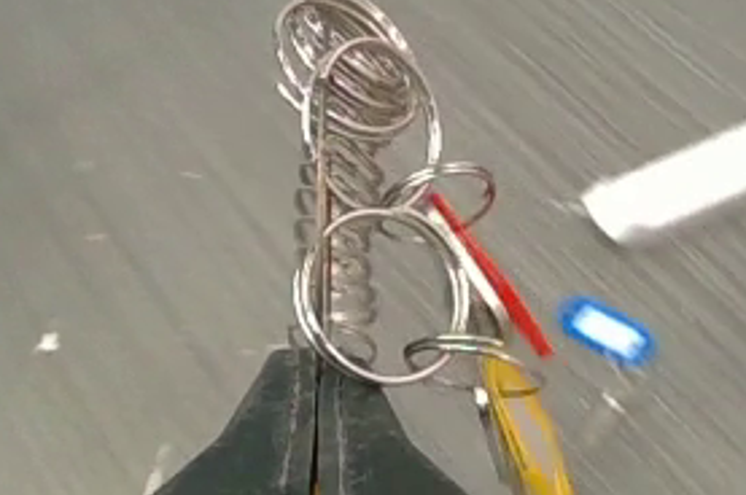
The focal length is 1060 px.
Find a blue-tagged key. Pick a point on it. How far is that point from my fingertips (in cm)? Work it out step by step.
Where the fingertips would meet: at (317, 375), depth ≈ 14.9 cm
Blue-tagged key: at (591, 324), depth ≈ 52.2 cm
Ahead = object depth − fingertip depth = 52.2 − 14.9 = 37.3 cm
Right of the fingertips ≈ 12.9 cm
Down from the fingertips ≈ 1.9 cm
Distance = √(ahead² + right² + down²) = √(37.3² + 12.9² + 1.9²) = 39.5 cm
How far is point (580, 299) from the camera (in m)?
0.53
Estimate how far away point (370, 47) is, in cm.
14.2
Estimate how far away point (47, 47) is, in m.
0.71
